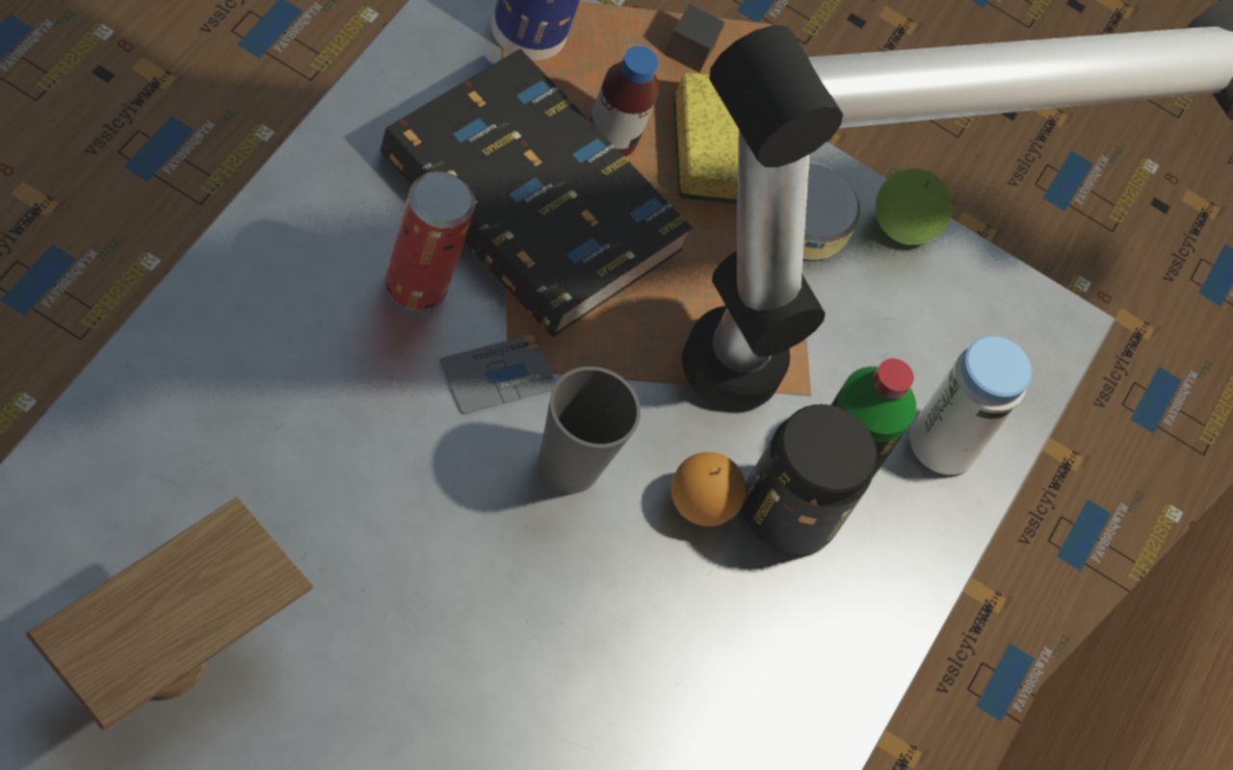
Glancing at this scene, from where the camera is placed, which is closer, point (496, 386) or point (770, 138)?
point (770, 138)

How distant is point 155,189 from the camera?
109.20 inches

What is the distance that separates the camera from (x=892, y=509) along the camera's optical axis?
6.762 feet

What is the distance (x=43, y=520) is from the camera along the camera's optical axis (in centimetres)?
188.1

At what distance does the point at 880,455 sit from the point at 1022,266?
30.0 centimetres

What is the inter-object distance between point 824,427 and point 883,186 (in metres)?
0.315

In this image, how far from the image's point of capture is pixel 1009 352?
199.7 centimetres

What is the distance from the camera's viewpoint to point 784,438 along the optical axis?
6.359 feet

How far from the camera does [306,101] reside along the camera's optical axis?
2.881 metres

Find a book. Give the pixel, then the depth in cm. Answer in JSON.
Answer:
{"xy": [539, 190], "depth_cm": 209.6}

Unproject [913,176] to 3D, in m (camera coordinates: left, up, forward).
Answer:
(-0.260, 0.182, 2.166)

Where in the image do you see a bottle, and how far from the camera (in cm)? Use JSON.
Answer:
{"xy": [627, 98], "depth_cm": 210.5}

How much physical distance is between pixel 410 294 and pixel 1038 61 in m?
0.556

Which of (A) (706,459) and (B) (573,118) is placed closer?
(A) (706,459)

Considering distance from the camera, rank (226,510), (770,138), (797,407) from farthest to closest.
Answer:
(797,407)
(226,510)
(770,138)

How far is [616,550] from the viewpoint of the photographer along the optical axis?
1.982 m

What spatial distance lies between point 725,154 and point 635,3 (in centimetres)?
95.5

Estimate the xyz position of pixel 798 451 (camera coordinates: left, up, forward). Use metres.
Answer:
(-0.142, -0.052, 1.935)

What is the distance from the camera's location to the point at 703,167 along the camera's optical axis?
2.145 m
